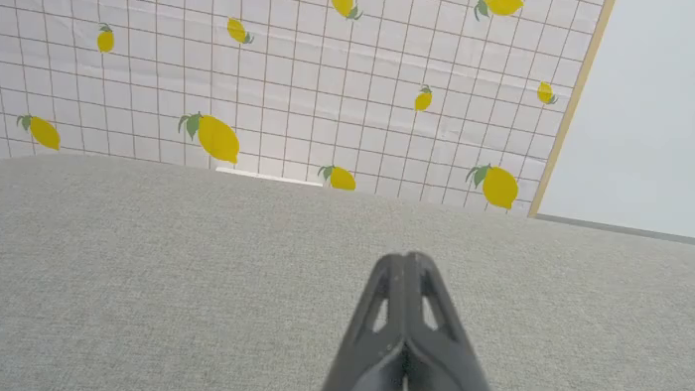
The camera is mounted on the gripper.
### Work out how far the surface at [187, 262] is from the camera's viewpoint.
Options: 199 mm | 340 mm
340 mm

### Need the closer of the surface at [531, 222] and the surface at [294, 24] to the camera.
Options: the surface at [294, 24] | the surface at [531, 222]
the surface at [531, 222]

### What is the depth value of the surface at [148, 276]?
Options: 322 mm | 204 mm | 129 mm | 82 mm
322 mm

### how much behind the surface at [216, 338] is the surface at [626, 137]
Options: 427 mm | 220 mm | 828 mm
828 mm

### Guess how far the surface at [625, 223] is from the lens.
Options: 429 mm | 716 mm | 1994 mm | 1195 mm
1195 mm

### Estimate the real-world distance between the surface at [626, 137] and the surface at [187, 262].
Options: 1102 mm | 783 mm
1102 mm

